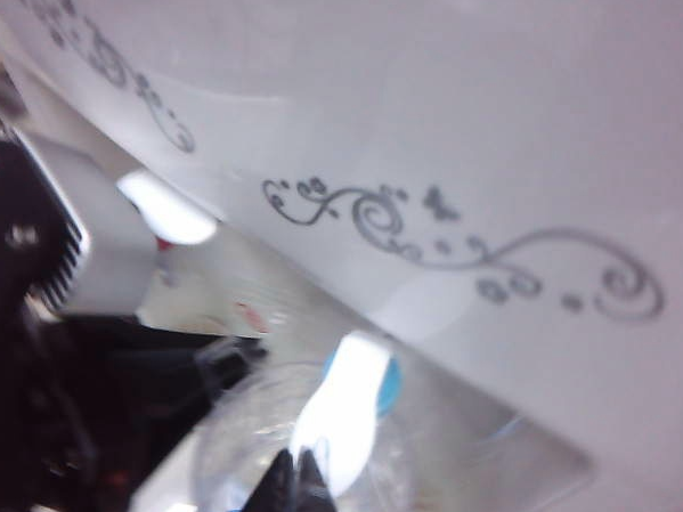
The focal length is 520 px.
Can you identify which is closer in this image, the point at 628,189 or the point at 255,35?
the point at 628,189

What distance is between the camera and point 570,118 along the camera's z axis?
0.07m

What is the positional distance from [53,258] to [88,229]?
11 mm

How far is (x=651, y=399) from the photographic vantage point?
0.303 ft

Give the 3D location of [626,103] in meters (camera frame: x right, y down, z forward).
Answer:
(0.034, -0.018, 0.062)

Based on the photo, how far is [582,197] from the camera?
0.245ft

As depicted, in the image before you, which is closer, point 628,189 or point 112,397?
point 628,189

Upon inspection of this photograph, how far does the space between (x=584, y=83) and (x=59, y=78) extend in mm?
167

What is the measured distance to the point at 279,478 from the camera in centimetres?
8.7

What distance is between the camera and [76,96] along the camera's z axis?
0.558ft

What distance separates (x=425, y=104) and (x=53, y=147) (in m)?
0.12

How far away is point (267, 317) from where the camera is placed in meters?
0.31

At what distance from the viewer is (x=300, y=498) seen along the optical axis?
8.3cm

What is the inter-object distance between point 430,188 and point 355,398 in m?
0.07

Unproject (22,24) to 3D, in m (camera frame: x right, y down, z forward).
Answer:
(-0.102, -0.074, 0.164)

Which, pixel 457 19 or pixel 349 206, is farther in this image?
pixel 349 206

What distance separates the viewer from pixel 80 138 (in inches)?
8.60

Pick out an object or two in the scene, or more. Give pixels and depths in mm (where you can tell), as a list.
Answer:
- white lever (351, 404): 136 mm
- mug (249, 450)
